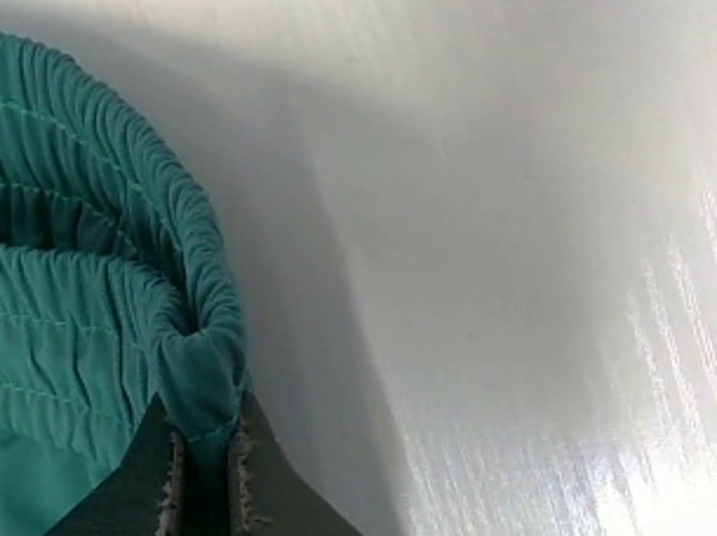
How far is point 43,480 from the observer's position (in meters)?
0.200

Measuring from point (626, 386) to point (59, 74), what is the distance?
0.408ft

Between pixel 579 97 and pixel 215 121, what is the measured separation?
71mm

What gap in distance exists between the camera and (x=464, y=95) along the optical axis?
0.570 ft

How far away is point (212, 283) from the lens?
15.1cm

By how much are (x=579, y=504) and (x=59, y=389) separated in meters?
0.108

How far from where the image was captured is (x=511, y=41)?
170 mm

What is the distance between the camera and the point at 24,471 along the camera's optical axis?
202 millimetres

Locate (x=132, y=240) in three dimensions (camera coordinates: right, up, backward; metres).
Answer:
(-0.046, 0.006, -0.186)

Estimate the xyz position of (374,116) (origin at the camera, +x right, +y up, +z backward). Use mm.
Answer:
(2, 28, -180)

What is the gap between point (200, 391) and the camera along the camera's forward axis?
0.129m

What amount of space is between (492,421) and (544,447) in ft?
0.034

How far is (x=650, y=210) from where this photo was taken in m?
0.165

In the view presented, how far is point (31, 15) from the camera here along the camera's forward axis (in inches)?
8.09

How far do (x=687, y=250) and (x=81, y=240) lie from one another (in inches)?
4.66

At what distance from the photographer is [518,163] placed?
0.563 ft

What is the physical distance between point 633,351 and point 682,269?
0.053 ft

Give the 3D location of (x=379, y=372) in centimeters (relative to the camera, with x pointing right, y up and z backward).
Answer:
(0.4, -2.1, -18.5)
